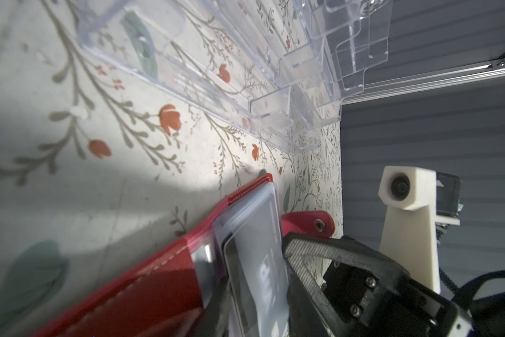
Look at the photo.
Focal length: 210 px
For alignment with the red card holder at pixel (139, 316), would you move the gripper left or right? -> Left.
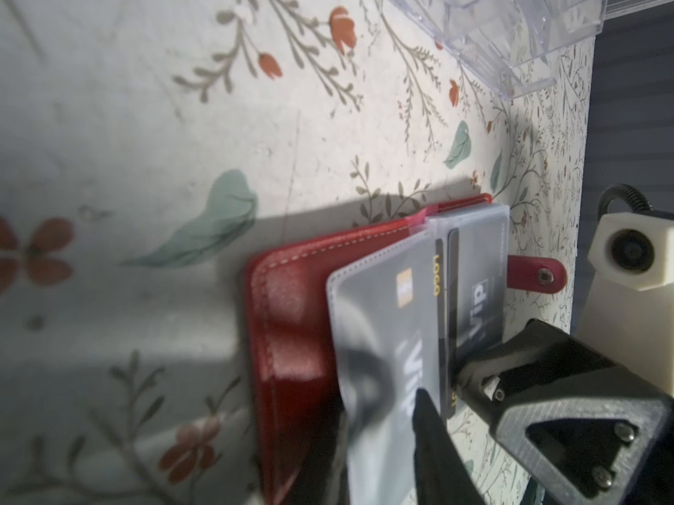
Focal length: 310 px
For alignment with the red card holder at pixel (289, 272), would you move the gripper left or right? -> Left.
